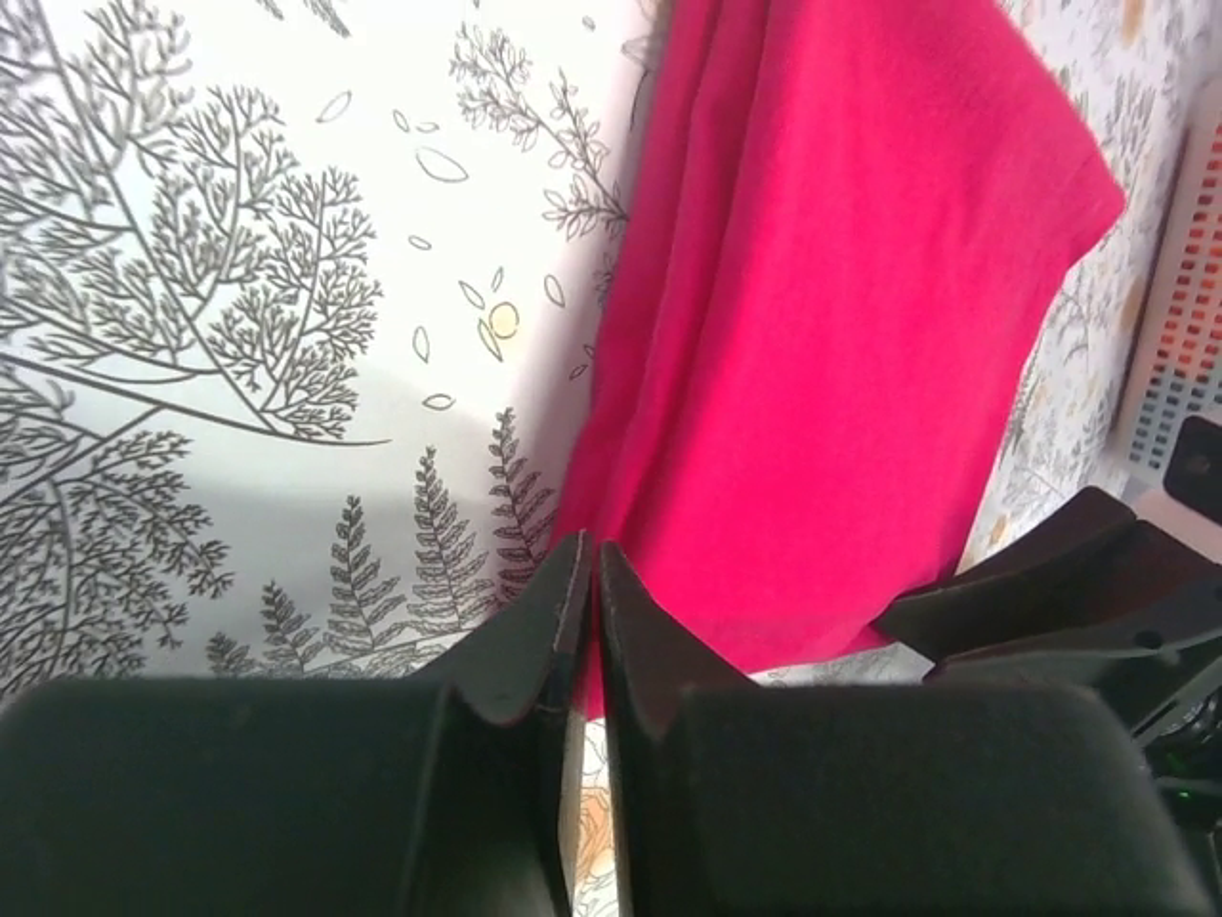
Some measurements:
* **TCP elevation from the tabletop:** 3 cm
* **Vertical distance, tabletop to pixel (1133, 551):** 8 cm
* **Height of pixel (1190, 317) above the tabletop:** 3 cm
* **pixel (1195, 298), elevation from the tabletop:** 3 cm
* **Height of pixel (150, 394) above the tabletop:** 0 cm
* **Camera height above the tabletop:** 12 cm
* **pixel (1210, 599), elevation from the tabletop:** 11 cm
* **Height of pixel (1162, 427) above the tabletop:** 3 cm
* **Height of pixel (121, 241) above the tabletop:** 0 cm
